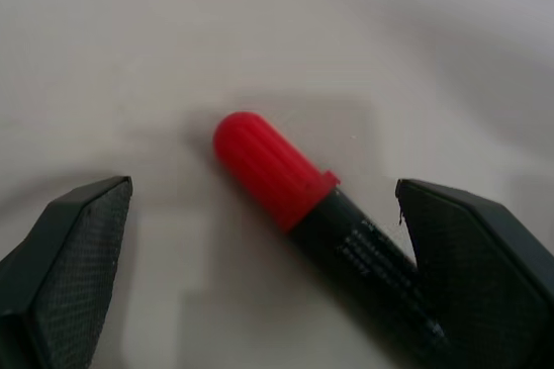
The span of the red marker along its longest direction is 7.5 cm.
The red marker is at a depth of 9.5 cm.
The red marker is roughly 1.7 cm across.
